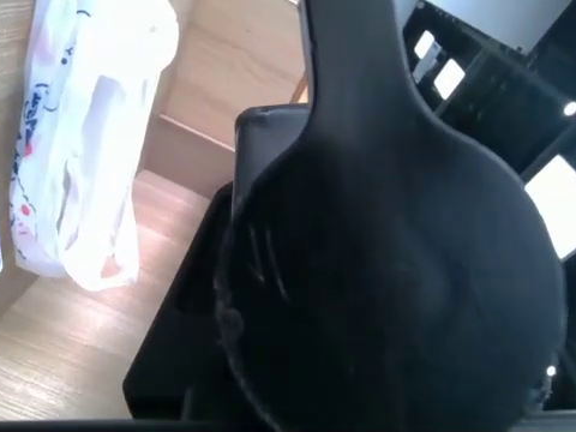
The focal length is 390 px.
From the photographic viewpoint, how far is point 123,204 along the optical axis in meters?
0.533

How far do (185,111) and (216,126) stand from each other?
74 mm

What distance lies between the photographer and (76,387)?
0.490m

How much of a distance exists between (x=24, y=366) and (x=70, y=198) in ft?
0.725

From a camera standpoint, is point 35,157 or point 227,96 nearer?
point 35,157

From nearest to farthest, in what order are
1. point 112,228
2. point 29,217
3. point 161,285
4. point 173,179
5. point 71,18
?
point 71,18
point 29,217
point 112,228
point 161,285
point 173,179

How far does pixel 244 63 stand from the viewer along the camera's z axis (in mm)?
778

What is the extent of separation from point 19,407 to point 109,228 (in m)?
0.237

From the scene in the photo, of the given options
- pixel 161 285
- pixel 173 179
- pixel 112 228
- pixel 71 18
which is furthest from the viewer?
pixel 173 179

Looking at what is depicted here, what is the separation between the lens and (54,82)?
13.29 inches

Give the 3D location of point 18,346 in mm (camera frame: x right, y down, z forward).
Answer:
(-352, 170, 493)

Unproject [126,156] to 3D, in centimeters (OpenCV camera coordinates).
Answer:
(-20.8, -7.7, 49.6)

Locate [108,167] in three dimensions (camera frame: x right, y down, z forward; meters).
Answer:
(-0.233, -0.063, 0.497)

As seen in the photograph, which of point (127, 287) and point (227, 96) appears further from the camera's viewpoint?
point (227, 96)

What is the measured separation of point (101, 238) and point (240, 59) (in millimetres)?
457

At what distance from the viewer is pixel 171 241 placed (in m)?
0.761

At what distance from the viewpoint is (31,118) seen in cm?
35.1

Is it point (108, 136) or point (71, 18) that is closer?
point (71, 18)

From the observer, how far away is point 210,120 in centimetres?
84.2

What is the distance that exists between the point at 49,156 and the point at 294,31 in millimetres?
534

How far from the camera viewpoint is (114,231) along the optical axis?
0.529 meters

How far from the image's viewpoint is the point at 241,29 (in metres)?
0.749

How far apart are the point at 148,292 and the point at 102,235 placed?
16.2 centimetres
